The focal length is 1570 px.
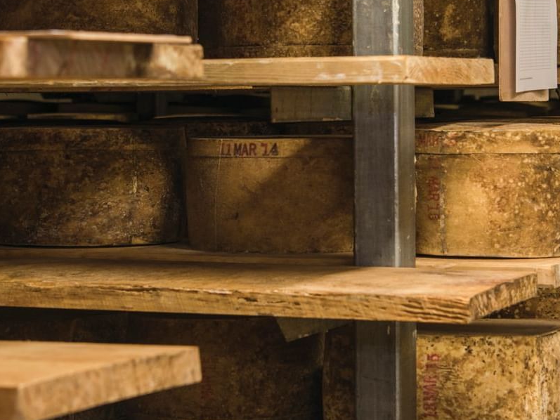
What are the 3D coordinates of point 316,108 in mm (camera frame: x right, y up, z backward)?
(64, 179, -2760)

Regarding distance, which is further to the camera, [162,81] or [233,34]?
[233,34]

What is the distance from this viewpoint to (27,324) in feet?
10.4

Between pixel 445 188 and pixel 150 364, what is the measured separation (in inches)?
54.5

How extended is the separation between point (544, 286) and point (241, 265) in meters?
0.53

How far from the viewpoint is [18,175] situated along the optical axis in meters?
3.09

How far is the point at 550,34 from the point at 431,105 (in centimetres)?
49

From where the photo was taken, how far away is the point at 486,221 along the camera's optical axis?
287 centimetres

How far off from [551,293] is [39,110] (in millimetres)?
1831

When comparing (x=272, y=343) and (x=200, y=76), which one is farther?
(x=272, y=343)

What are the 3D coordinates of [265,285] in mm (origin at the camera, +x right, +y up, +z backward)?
(-22, -120, -2505)

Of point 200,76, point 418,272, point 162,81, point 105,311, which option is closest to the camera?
point 200,76

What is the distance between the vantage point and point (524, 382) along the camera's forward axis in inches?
113

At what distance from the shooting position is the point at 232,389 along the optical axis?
296cm

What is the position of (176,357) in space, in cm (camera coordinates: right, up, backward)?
(-11, -15, -164)

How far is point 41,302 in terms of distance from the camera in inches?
103

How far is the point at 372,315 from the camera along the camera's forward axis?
2.36 m

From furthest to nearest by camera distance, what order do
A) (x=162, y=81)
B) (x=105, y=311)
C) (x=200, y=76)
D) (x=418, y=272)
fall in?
1. (x=105, y=311)
2. (x=418, y=272)
3. (x=162, y=81)
4. (x=200, y=76)

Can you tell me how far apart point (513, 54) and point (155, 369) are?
134 cm

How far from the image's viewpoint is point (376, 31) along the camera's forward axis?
262 centimetres

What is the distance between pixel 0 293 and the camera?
105 inches

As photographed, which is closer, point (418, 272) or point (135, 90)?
point (418, 272)

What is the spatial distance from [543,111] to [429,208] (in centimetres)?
131
